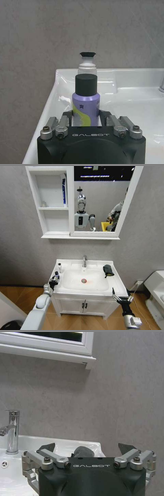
Is the purple bottle at (85, 102) at a shallower depth than the point at (59, 18)? yes
From where this photo was taken, how far away is the point at (119, 99), in meters? A rough figure will do. 0.42
Where along the depth axis is the point at (91, 106), counting from the camera, in meters? A rough figure will do. 0.20
